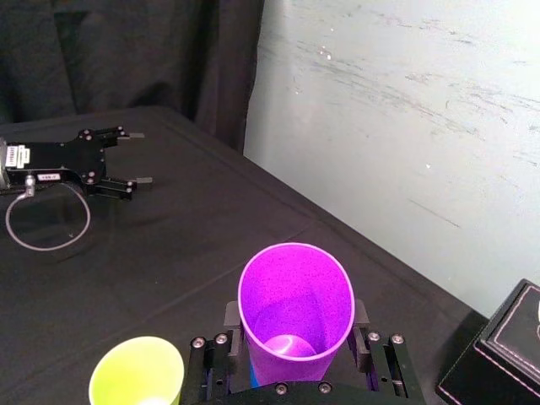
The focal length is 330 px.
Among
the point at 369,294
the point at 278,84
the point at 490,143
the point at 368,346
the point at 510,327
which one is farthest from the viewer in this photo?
the point at 278,84

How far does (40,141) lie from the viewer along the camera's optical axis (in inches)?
25.48

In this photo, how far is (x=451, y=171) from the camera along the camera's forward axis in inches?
25.80

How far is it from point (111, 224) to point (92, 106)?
47.2 cm

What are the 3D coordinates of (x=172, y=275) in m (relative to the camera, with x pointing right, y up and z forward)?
(-0.129, -0.087, 0.424)

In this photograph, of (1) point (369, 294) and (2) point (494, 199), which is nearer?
(1) point (369, 294)

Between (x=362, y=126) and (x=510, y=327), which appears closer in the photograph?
(x=510, y=327)

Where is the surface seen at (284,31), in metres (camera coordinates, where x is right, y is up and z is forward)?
(0.030, 0.462, 0.865)

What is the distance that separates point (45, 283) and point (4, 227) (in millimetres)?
134

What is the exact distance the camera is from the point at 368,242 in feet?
1.721

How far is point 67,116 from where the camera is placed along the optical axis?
0.750 meters

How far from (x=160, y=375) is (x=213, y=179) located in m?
0.398

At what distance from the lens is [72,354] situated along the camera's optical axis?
0.325 metres

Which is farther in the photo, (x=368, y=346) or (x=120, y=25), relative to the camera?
(x=120, y=25)

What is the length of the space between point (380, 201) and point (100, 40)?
74.2 cm

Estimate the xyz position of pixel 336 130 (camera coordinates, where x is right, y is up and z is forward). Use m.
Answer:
(0.159, 0.196, 0.839)

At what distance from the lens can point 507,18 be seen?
0.520m

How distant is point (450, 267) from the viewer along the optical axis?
0.717 metres

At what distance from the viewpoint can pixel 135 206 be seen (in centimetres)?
52.6

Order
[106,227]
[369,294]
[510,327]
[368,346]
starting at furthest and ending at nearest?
[106,227], [369,294], [510,327], [368,346]

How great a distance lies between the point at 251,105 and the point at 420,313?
0.821 meters

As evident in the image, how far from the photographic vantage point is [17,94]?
70.7 centimetres

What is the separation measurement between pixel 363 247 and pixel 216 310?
24.7 cm
